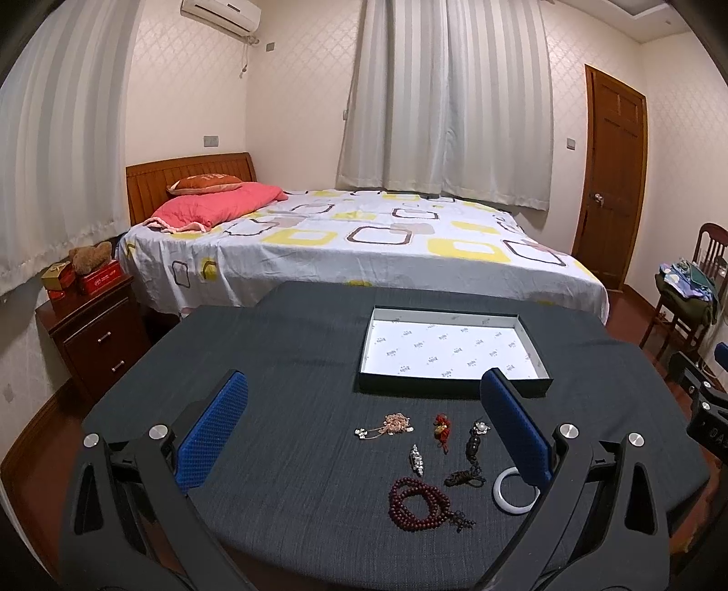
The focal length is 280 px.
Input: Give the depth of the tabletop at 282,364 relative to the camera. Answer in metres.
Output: 0.469 metres
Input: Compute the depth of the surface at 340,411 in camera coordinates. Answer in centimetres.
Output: 38.5 centimetres
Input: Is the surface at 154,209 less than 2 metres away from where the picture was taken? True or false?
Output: true
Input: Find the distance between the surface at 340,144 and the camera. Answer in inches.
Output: 78.9 inches
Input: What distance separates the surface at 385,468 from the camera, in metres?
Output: 0.299 metres
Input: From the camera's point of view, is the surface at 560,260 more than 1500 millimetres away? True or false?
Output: false
